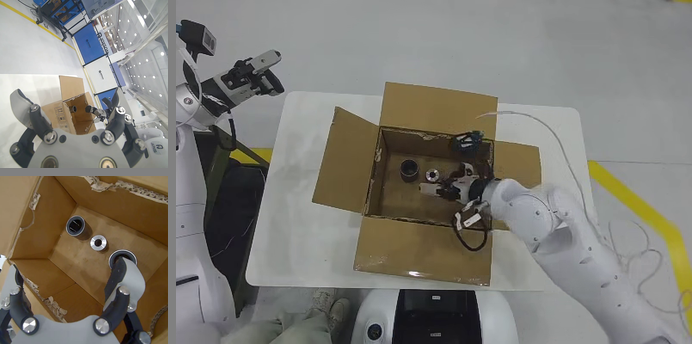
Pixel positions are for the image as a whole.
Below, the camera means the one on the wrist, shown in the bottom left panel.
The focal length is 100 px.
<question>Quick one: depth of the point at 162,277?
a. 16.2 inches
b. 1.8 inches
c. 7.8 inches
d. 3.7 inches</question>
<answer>c</answer>
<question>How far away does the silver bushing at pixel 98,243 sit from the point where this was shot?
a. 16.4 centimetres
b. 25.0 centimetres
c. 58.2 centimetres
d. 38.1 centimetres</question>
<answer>b</answer>
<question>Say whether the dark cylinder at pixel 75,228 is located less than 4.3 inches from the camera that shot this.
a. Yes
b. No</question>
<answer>b</answer>
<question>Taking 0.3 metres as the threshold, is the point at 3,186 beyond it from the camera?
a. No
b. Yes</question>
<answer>a</answer>
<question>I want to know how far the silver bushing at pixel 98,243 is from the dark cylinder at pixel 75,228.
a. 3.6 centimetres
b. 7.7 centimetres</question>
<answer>b</answer>
